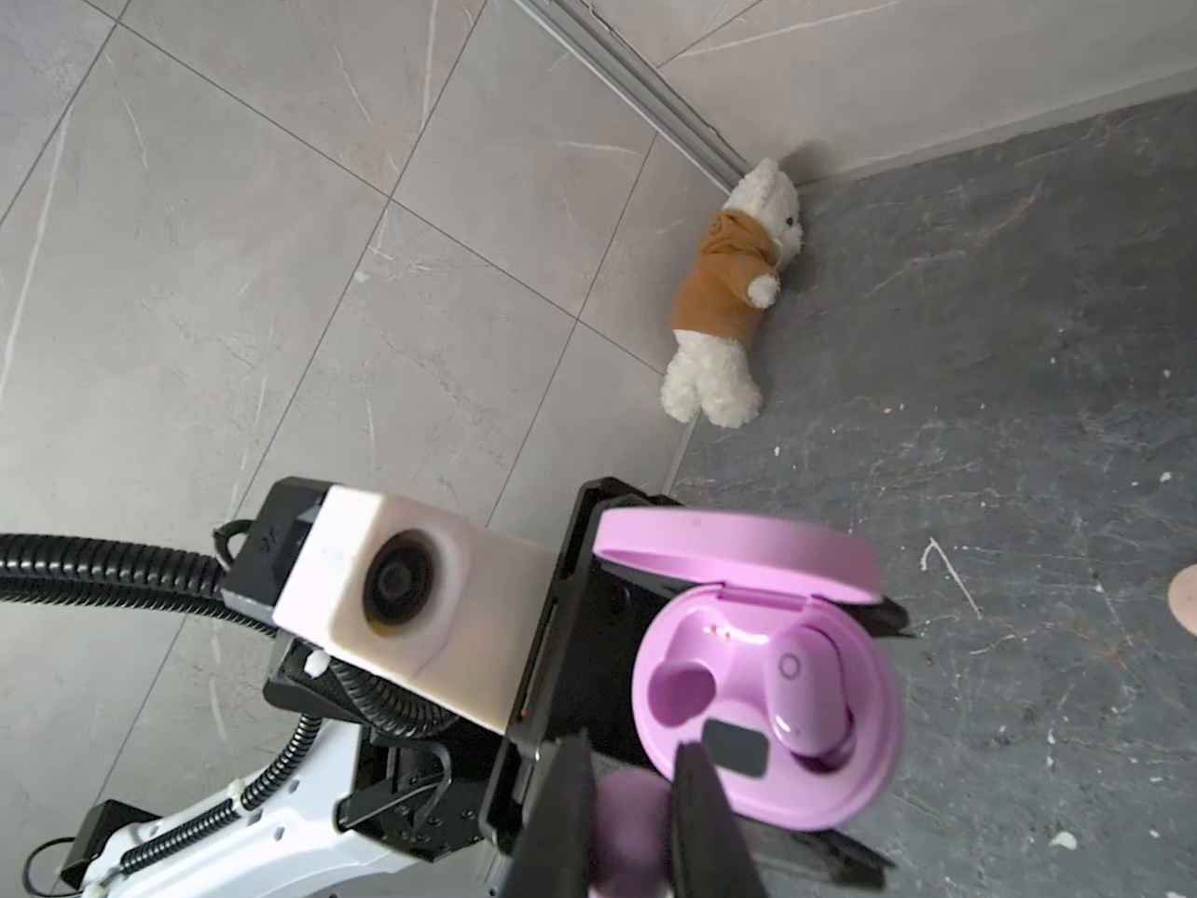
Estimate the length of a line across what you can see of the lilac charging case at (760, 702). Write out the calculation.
Physical size ~ 5.6 cm
Edges: (727, 514), (782, 826)
Size in the image = sqrt((782 - 727)**2 + (826 - 514)**2) = 317 px
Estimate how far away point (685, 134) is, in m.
0.843
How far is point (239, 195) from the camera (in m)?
0.608
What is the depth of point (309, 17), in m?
0.626
